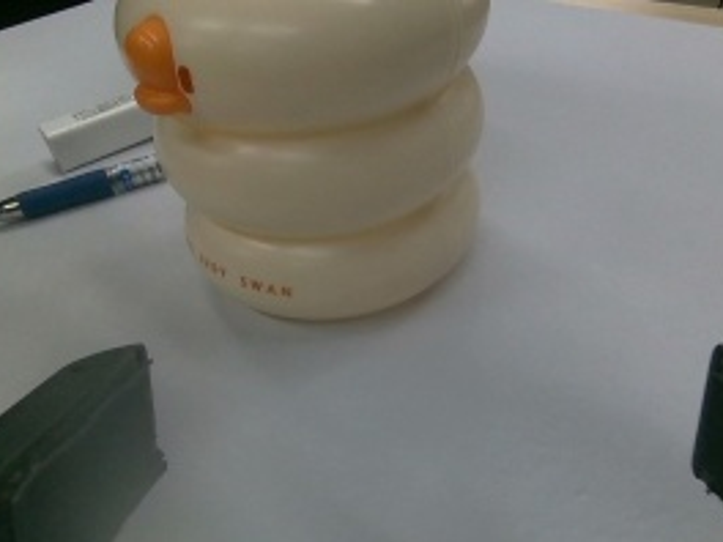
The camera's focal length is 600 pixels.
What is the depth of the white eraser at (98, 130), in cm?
26.9
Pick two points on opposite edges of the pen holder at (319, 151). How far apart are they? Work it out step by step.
Actual span ≈ 9.0 cm
Edge pixels: (160, 160), (472, 160)
Span in the image = 472 − 160 = 312 px
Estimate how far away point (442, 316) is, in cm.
19.2
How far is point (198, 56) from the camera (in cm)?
13.3
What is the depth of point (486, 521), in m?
0.141
